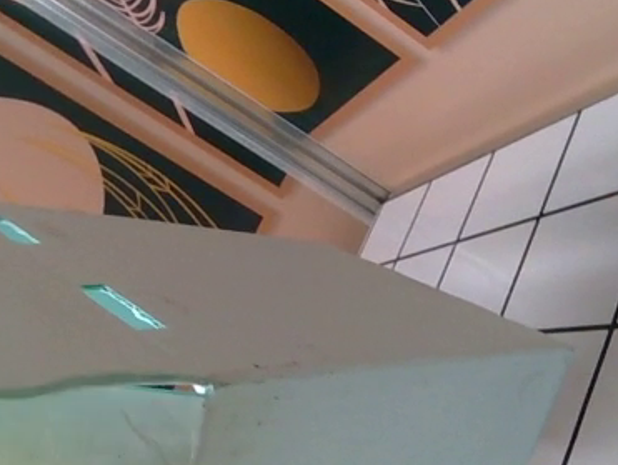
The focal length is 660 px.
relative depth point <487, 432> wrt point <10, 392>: 4.2 inches
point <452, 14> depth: 22.7 inches
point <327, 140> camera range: 32.8 inches
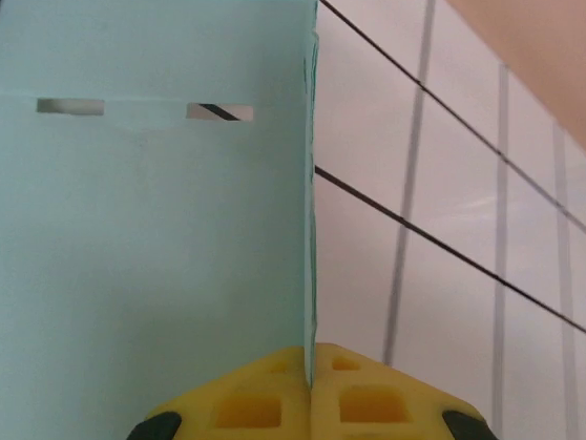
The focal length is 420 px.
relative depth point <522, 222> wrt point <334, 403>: 9.9 inches
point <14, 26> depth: 5.3 inches
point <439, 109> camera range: 11.0 inches
